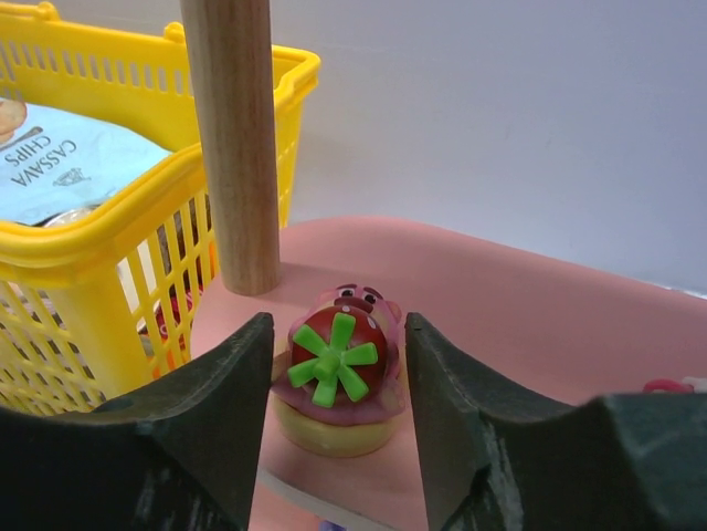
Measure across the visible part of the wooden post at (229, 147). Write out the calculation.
Actual span ≈ 2.8 cm
Edge pixels: (202, 149), (275, 144)
Apparent span = sqrt((275 - 202)^2 + (149 - 144)^2) = 73 px
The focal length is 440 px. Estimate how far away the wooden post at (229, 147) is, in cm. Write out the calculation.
Depth = focal length * actual span / apparent span = 440 * 2.8 / 73 = 16.9 cm
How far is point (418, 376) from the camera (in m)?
0.115
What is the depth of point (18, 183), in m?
0.371
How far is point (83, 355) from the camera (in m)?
0.231
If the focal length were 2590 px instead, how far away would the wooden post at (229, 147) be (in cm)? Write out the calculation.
Depth = focal length * actual span / apparent span = 2590 * 2.8 / 73 = 99.3 cm
